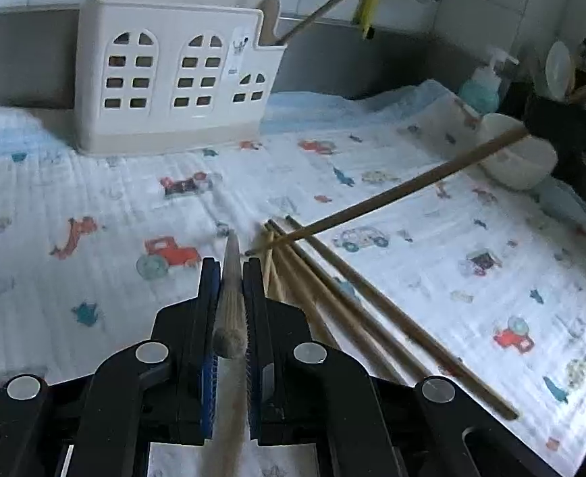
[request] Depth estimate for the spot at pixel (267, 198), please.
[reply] 356 mm
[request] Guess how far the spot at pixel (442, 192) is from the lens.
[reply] 451 mm
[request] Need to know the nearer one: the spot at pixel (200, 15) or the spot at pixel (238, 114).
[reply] the spot at pixel (200, 15)
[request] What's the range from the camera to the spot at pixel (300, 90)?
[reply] 544 mm
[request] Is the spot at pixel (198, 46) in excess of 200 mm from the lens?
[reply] yes
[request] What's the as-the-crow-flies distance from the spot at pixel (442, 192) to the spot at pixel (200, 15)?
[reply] 319 mm
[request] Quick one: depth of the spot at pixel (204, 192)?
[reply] 334 mm
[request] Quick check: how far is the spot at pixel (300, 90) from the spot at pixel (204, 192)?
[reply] 278 mm
